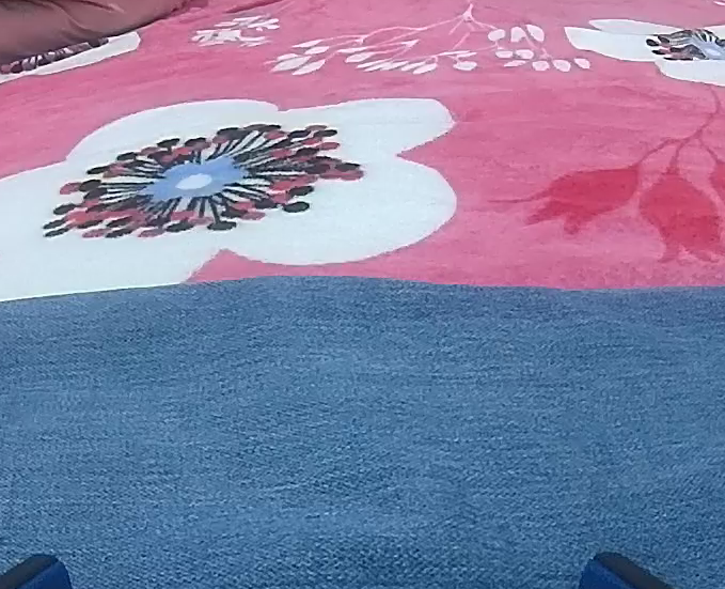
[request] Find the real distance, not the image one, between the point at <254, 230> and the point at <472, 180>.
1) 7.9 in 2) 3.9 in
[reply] 2
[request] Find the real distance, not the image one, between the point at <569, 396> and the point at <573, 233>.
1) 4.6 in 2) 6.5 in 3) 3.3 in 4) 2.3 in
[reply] 1
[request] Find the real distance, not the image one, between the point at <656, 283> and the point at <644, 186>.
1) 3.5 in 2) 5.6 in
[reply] 1
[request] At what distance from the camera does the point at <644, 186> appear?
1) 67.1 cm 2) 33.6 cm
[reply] 2
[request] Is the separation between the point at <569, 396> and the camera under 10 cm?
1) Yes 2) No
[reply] 2
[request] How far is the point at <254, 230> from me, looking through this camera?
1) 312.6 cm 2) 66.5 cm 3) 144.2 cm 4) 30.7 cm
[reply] 4
